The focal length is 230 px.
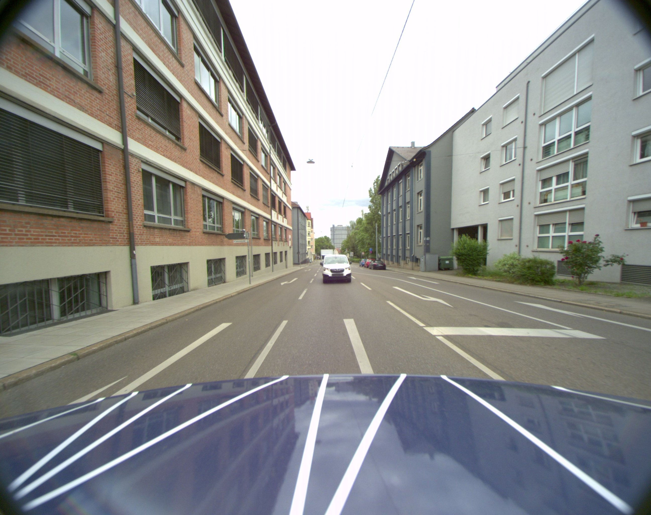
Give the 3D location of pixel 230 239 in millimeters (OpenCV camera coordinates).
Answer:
(-5913, -1302, 14113)

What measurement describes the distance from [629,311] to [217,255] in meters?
16.8

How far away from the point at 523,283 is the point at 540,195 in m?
6.22

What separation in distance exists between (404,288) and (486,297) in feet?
12.3

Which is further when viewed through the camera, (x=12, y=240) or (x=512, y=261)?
(x=512, y=261)

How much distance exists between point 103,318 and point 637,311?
50.7 feet

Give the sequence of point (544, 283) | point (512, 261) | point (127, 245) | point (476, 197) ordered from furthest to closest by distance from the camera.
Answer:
point (476, 197), point (512, 261), point (544, 283), point (127, 245)

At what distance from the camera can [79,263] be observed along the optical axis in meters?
5.93

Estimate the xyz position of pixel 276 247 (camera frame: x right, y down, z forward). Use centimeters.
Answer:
(-633, -152, 2865)

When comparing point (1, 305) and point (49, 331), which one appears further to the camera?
point (49, 331)

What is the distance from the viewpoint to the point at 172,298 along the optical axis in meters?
9.65

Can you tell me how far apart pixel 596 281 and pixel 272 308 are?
50.2 ft

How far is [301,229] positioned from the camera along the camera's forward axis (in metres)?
57.1

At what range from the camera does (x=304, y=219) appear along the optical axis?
63269 mm

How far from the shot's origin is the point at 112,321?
6116 mm

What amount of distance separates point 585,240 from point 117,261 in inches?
787

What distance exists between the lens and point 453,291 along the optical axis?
11.3 meters

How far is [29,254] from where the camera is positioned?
16.3 ft

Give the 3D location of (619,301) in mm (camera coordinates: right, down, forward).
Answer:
(10357, 1451, 8097)

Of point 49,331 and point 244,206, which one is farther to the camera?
point 244,206

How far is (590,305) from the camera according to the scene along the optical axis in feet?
25.0

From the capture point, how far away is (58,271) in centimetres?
547

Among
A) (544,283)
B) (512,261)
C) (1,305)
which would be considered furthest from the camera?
(512,261)
